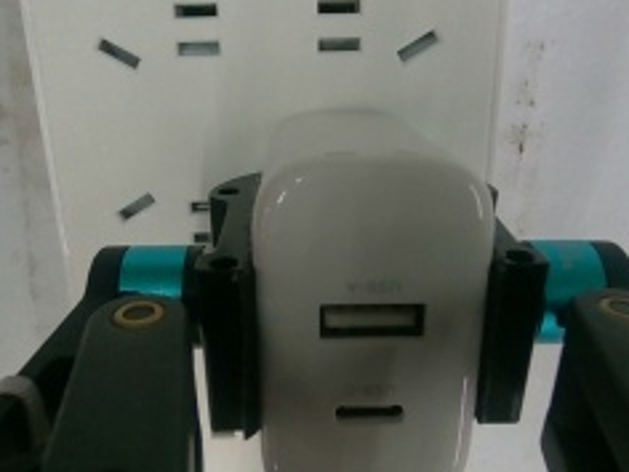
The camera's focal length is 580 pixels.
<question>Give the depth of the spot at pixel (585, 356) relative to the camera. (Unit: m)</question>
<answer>0.074 m.</answer>
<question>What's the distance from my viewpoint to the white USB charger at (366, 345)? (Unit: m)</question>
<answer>0.087 m.</answer>
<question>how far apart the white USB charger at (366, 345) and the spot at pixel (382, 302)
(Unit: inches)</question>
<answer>0.3 in.</answer>
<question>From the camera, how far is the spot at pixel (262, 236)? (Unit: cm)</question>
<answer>8.3 cm.</answer>
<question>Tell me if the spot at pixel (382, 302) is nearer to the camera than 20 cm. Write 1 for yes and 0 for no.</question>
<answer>1</answer>
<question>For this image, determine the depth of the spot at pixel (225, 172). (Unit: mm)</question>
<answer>110 mm.</answer>
